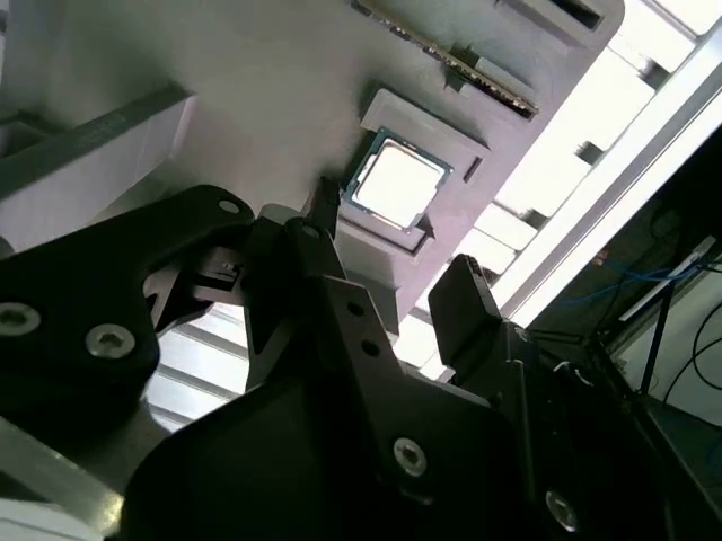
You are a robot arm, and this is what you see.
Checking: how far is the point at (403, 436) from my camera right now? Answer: 68 millimeters
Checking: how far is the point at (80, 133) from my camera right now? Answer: 131 millimeters
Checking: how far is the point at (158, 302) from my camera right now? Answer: 92 millimeters
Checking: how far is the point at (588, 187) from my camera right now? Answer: 221 millimeters
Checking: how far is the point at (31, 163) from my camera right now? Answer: 108 millimeters
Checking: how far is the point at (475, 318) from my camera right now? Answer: 130 millimeters
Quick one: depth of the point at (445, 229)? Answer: 225 millimeters
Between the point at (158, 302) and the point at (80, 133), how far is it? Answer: 74 millimeters
